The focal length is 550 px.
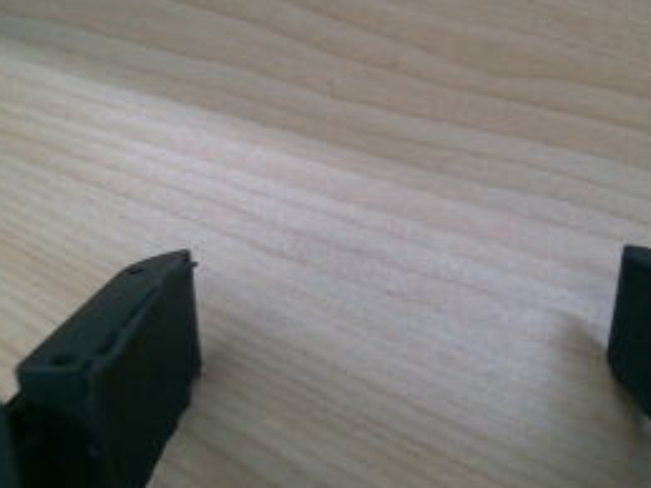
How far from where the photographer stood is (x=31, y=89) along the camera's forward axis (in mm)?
148

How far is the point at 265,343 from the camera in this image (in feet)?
0.365

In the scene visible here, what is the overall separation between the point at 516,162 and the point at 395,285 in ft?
0.146

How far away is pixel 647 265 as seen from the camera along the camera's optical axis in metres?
0.079

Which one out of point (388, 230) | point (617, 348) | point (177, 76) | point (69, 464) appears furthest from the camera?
point (177, 76)

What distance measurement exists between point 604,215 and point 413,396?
6.1cm

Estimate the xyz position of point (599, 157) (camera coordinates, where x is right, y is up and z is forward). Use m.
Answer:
(0.067, 0.021, 0.129)

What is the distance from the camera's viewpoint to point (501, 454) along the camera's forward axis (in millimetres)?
98

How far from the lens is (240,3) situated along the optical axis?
6.37 inches

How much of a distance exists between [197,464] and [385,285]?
0.164 feet

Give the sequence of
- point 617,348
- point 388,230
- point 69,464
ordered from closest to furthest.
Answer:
point 69,464
point 617,348
point 388,230

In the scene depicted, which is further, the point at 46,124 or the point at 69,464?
the point at 46,124

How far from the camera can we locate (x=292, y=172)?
0.430 ft

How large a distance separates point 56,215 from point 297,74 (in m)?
0.069

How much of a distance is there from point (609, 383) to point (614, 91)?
0.079m

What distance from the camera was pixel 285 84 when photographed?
0.476 ft

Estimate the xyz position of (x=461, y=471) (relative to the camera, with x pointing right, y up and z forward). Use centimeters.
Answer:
(2.5, -4.1, 9.7)

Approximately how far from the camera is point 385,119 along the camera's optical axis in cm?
13.8

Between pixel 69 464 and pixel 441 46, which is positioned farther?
pixel 441 46

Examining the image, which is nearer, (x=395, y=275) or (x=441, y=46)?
(x=395, y=275)

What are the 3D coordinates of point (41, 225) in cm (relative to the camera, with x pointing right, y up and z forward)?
(-6.4, 0.4, 12.7)

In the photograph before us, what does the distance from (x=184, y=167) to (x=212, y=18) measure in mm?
53

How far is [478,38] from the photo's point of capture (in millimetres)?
151
